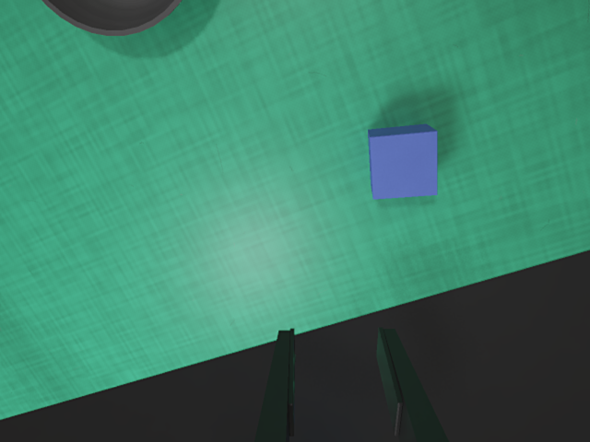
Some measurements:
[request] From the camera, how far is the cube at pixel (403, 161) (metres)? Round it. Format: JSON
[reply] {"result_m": 0.23}
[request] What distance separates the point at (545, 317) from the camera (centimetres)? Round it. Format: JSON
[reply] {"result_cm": 102}
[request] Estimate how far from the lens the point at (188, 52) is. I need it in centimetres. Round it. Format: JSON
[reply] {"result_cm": 26}
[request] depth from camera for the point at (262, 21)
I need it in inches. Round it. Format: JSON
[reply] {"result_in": 10}
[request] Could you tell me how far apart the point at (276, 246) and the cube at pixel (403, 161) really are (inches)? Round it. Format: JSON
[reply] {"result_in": 4}
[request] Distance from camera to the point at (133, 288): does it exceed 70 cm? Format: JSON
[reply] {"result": false}
